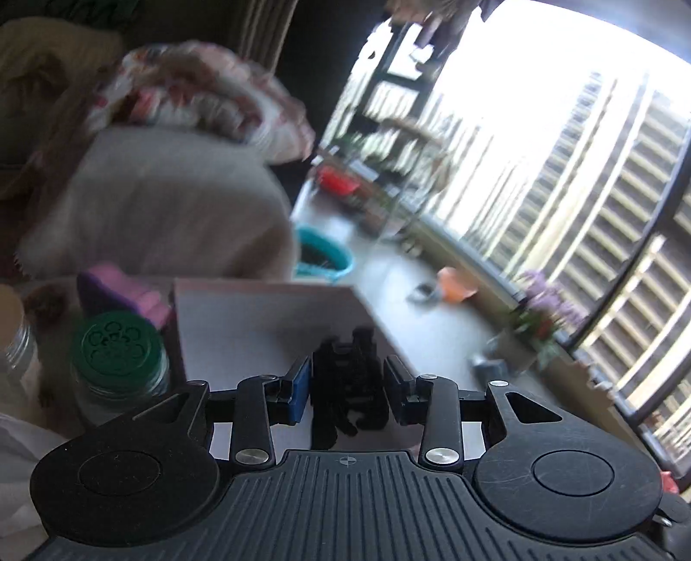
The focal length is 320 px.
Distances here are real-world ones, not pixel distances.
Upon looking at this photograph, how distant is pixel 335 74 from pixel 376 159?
1.41 m

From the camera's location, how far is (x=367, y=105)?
2.72 metres

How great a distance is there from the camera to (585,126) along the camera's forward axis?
1.48 m

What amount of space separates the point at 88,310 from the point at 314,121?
0.84 meters

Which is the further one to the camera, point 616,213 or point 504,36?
point 504,36

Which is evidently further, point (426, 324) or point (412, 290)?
point (412, 290)

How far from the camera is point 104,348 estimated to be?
0.15m

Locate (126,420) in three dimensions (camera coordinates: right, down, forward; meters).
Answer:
(-0.056, 0.035, 0.063)

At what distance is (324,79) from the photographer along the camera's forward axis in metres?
0.79

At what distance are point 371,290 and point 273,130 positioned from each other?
1.24 m

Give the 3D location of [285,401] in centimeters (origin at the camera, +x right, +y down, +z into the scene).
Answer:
(-1.9, 3.5, 9.3)

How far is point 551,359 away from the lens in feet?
4.62

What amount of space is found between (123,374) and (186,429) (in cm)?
12.4

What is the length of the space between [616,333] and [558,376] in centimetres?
47.5

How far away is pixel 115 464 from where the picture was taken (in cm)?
4.8

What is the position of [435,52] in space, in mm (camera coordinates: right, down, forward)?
(618, -1623, 1750)

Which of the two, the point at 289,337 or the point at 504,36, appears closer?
the point at 289,337

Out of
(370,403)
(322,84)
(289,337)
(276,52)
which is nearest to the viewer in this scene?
(370,403)

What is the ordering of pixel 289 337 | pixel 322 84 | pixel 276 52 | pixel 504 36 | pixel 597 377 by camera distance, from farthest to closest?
pixel 504 36, pixel 597 377, pixel 322 84, pixel 276 52, pixel 289 337

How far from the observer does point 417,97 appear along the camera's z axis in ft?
7.49

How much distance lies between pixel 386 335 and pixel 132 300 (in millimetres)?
233

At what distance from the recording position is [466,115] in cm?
207.3

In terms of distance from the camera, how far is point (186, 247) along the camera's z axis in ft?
1.05
